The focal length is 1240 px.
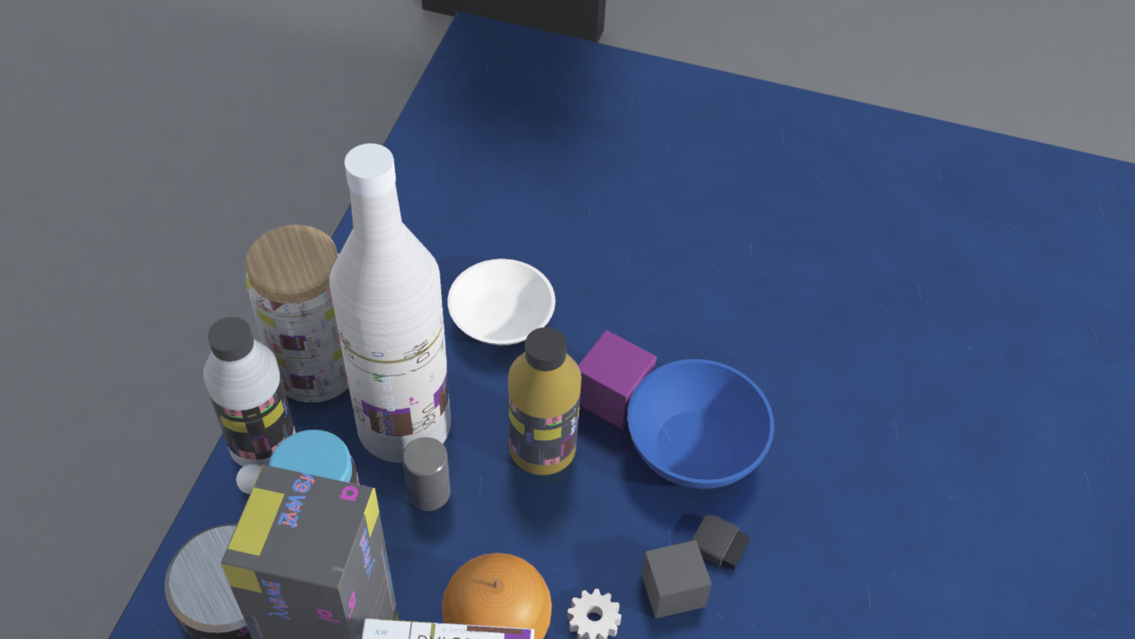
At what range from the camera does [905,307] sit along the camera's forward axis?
1.099 meters

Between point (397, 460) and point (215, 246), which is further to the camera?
point (215, 246)

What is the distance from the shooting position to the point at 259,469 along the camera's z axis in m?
0.955

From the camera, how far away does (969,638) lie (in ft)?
2.996

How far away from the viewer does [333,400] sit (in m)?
1.021

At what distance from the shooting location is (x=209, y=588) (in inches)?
34.64

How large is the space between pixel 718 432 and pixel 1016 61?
149.0 centimetres

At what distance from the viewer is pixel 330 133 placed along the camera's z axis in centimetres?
205.1

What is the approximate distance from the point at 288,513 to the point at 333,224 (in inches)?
48.94

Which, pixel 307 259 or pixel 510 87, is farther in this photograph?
pixel 510 87

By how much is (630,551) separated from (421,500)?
16.4 centimetres

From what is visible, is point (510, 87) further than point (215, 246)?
No

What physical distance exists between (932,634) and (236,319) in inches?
21.89

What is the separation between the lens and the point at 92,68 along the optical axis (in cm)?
212.6

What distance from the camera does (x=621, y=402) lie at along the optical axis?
0.984 meters

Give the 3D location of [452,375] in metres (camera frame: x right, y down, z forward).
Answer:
(-0.096, 0.047, 1.039)

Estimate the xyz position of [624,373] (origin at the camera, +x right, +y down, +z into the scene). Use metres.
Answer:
(0.045, 0.043, 0.988)
